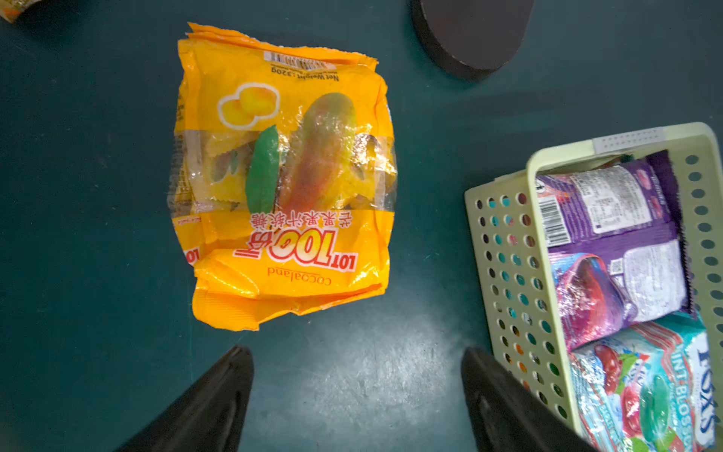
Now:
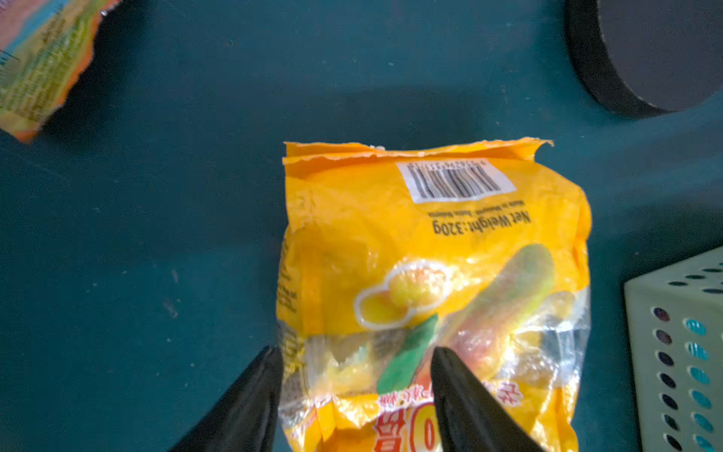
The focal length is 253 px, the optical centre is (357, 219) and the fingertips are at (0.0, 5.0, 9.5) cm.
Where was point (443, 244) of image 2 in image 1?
[275, 77]
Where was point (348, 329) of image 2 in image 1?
[215, 127]
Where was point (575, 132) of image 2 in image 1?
[422, 82]
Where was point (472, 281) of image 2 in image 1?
[296, 105]
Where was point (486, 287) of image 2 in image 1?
[306, 111]
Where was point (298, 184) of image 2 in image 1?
[192, 40]
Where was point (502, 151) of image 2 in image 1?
[342, 60]
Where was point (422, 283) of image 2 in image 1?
[261, 97]
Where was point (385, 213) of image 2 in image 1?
[242, 58]
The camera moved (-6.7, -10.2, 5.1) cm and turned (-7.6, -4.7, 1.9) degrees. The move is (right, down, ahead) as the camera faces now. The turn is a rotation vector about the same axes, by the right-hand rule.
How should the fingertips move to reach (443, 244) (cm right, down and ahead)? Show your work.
In image 1: (275, 77)
Lens distortion: small, but non-square pixels can throw off triangulation
Depth by eye ≈ 8.6 cm
Right of the camera = (x − centre x) × depth ÷ focal length = (443 − 357) × 8.6 ÷ 253 = 2.9 cm
Down from the camera = (y − centre y) × depth ÷ focal length = (244 − 219) × 8.6 ÷ 253 = 0.8 cm
Offset = (right, down, depth) − fingertips = (2.9, 0.8, 8.6) − (0.0, 5.0, 9.5) = (2.9, -4.2, -0.9) cm
Between the fingers? no
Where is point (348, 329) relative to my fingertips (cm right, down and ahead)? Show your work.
In image 1: (215, 127)
Lens distortion: small
Without the rotation = (215, 127) rotated by (7.6, 4.7, -1.9) degrees = (231, 96)
Parallax in y = 96 − 329 = -233 px
Pixels from centre = 96 − 219 = -123 px
Depth = (focal length × move down − pixels from centre × move ahead) ÷ parallax = (253 × (-10.2) − (-123) × 5.1) ÷ (-233) = (-2580.6 − (-627.3)) ÷ (-233) = -1953.3 ÷ (-233) = 8.4 cm
Right of the camera ≈ -0.3 cm
Down from the camera ≈ 3.4 cm
Offset = (right, down, depth) − fingertips = (-0.3, 3.4, 8.4) − (0.0, 5.0, 9.5) = (-0.3, -1.6, -1.1) cm
Between the fingers? no
